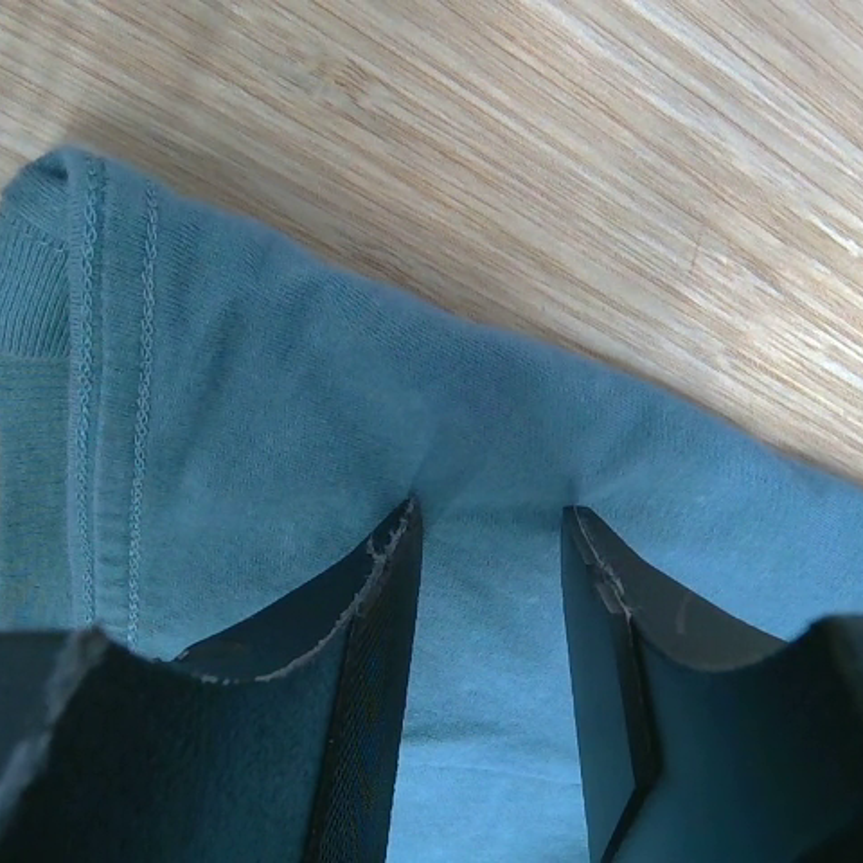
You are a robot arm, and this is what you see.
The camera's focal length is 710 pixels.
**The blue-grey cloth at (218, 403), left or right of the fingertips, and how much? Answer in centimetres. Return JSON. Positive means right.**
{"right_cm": -5.1}

